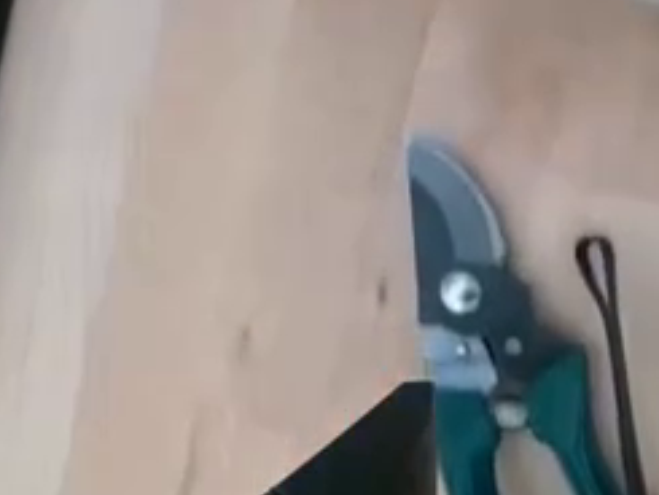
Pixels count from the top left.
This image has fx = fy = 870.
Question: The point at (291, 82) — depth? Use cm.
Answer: The depth is 28.7 cm.

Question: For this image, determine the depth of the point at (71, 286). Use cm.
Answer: It's 32.6 cm away.

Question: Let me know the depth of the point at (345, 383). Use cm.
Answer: Estimated at 27.9 cm.

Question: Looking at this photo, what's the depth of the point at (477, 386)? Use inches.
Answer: About 9.7 in.

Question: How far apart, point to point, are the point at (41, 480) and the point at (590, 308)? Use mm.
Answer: Close to 210 mm.

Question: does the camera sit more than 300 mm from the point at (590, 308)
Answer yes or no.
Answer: No.

